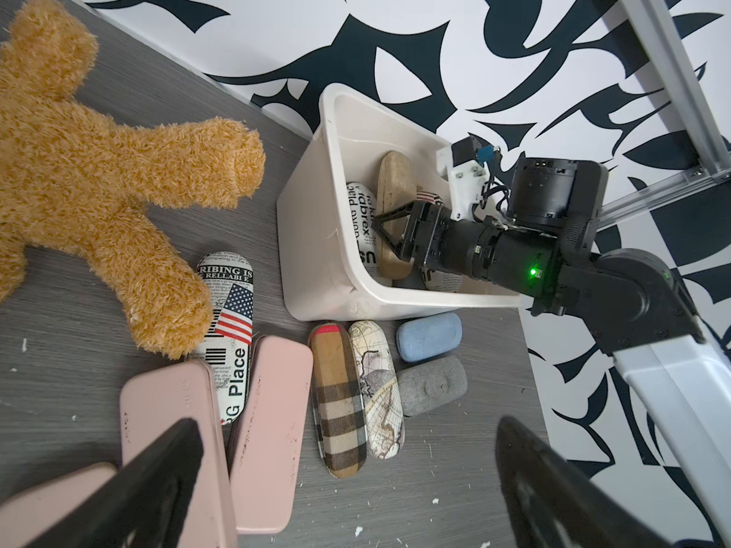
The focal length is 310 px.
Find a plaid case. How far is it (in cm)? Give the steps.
Location: (339, 421)
Endpoints: (313, 402), (361, 397)
Span in pixels = √((361 - 313)² + (402 - 397)²) = 48 px
Physical span ≈ 5.8 cm
Distance from the camera = focal length · physical span / span in pixels = 310 · 5.8 / 48 = 37.5 cm
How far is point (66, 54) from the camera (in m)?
0.228
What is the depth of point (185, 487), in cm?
9.0
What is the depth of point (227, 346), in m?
0.301
